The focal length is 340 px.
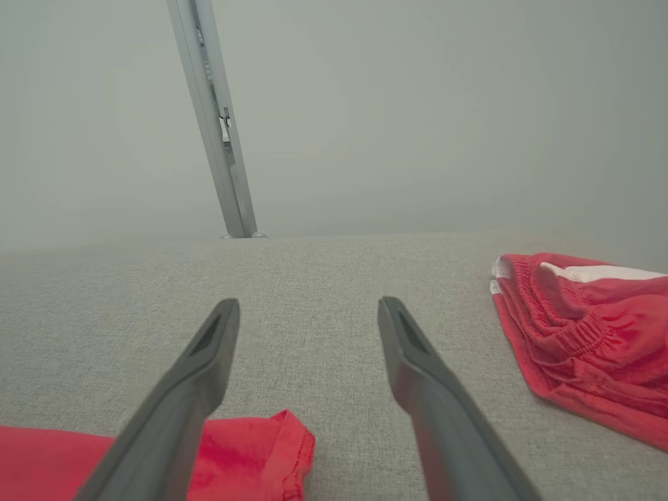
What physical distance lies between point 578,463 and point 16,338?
43.5 centimetres

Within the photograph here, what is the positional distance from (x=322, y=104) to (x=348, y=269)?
383mm

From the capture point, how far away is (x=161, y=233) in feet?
2.56

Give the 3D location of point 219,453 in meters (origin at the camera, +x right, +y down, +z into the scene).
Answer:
(-0.062, 0.111, 0.181)

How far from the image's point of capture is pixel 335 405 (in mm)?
217

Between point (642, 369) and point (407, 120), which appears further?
point (407, 120)

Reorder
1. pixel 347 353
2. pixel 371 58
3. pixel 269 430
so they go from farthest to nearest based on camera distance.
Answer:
pixel 371 58 > pixel 347 353 > pixel 269 430

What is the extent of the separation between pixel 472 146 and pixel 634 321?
0.46 meters

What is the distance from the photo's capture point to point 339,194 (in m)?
0.70

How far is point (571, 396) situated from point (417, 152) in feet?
1.66

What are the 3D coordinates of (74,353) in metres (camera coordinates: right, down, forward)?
(-0.217, 0.086, 0.266)

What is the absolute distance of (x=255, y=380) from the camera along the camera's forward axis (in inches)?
9.20

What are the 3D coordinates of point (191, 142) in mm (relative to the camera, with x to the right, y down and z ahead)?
(-286, -218, 664)

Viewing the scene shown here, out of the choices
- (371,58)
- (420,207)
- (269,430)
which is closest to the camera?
(269,430)

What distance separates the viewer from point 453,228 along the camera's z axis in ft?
2.31

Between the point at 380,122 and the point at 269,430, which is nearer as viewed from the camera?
the point at 269,430

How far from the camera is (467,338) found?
0.26 meters

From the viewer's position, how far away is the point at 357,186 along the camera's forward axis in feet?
2.25

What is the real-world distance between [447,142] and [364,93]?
0.17m

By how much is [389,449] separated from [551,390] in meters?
0.11

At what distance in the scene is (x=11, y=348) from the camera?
274 mm

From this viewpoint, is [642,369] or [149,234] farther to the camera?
[149,234]

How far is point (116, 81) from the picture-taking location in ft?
2.01
